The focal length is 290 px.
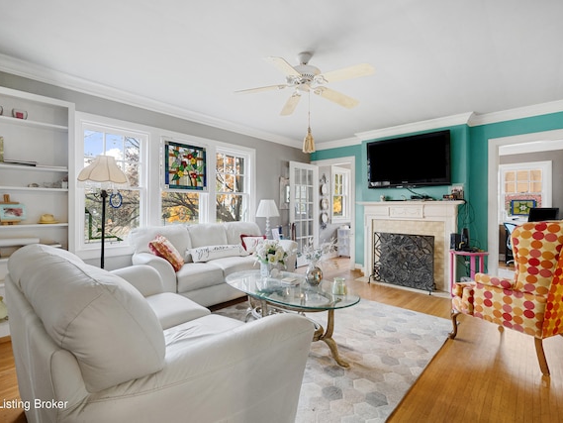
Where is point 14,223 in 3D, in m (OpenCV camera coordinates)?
(-2.53, 0.11, 2.67)

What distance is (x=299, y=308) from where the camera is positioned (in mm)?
2083

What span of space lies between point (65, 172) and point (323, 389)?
320 cm

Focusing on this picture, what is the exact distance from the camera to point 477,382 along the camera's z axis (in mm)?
2042

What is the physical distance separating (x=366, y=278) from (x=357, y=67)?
12.0 feet

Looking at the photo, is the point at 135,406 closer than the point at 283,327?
Yes

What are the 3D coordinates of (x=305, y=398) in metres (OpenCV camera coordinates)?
(0.15, 1.17, 1.82)

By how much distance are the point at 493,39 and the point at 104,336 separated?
313 centimetres

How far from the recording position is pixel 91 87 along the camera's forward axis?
123 inches

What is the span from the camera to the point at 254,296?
2326 millimetres

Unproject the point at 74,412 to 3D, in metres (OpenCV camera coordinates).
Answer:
(-0.58, 0.56, 0.79)

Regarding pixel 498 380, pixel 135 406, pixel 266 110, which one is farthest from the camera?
pixel 266 110

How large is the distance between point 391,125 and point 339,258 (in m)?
3.44

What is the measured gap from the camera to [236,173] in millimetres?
4949

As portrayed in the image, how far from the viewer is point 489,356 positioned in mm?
2409

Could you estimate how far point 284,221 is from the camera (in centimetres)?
562

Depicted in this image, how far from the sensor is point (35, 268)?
3.64ft

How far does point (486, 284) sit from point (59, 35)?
3.93m

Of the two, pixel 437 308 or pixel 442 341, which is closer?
pixel 442 341

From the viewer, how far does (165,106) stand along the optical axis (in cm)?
377

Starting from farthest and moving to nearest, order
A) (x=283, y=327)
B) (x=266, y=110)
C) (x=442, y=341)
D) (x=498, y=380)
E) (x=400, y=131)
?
(x=400, y=131), (x=266, y=110), (x=442, y=341), (x=498, y=380), (x=283, y=327)

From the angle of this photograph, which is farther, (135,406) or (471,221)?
(471,221)

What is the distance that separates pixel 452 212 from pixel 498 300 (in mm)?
2123
